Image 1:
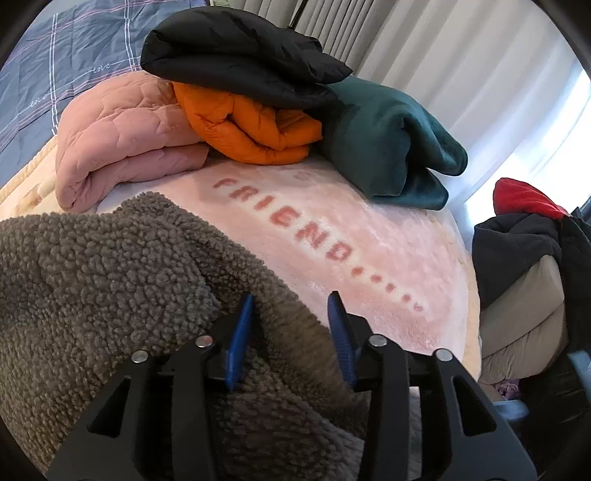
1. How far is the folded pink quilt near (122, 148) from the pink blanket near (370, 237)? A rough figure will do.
0.29 m.
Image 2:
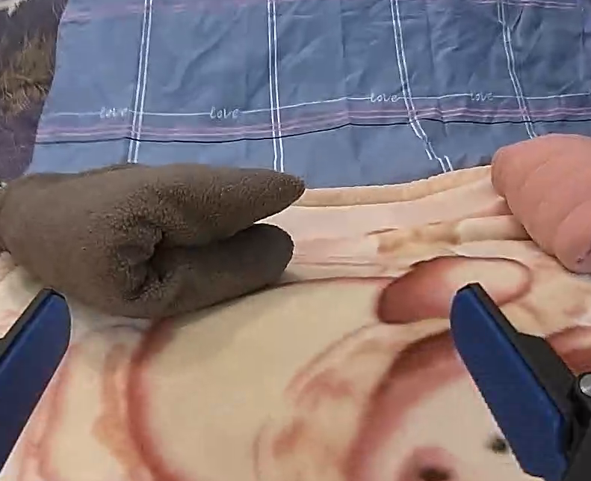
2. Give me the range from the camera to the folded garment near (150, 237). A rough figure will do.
0.38 m.
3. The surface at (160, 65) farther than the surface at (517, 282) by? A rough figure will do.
0.51 m.
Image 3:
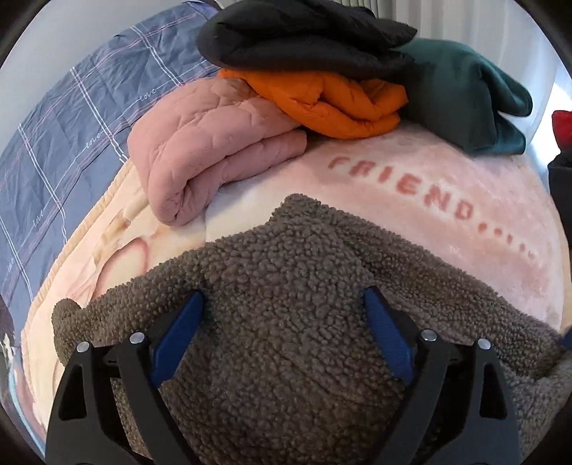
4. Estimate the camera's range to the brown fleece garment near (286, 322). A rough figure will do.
0.10 m.
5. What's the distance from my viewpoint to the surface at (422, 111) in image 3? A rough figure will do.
0.22 m.
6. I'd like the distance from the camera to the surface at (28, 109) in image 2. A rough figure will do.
0.95 m.
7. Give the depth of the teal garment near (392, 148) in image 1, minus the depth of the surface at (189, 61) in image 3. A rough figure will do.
-0.35 m.
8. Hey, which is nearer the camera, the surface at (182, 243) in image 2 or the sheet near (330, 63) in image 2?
The surface at (182, 243) in image 2.
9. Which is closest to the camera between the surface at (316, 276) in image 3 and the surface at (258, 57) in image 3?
The surface at (316, 276) in image 3.
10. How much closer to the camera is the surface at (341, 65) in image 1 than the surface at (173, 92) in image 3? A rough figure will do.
0.07 m.
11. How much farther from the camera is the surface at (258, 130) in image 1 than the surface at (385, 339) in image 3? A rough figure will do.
0.17 m.
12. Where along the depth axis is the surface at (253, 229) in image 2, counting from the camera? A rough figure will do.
0.52 m.
